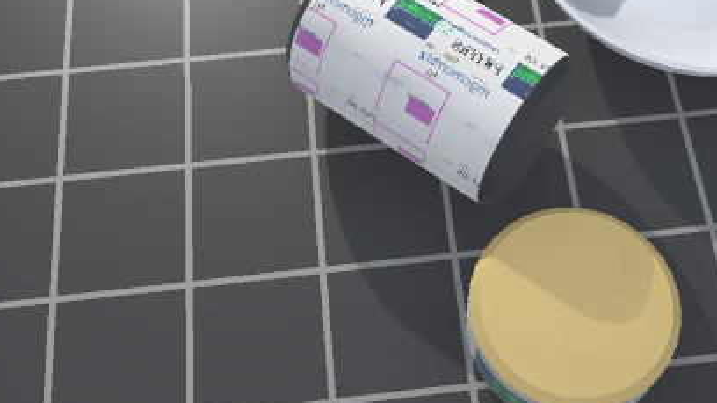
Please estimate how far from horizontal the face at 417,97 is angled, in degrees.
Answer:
45°
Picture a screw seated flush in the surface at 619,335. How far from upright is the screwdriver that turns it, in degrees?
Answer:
0°
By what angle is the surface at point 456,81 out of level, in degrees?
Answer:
24°
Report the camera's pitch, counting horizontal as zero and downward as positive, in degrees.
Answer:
65°
